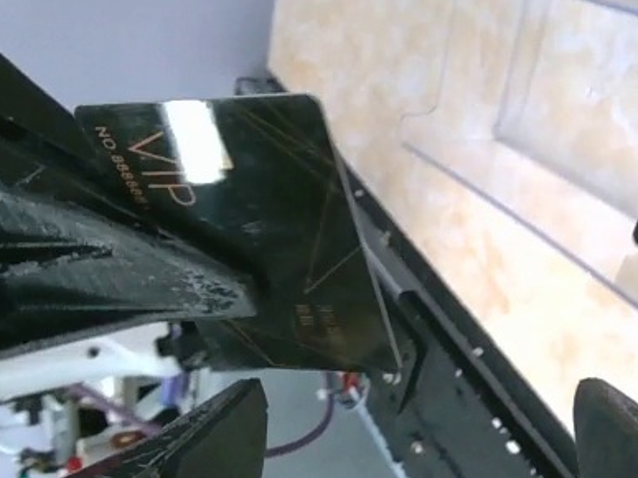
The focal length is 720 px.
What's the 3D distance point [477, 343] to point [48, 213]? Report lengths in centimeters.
31.6 cm

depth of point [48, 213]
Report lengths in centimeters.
16.3 cm

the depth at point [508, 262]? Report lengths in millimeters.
395 mm

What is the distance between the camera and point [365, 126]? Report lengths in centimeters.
53.9 cm

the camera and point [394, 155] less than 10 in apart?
No

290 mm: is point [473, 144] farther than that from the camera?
Yes

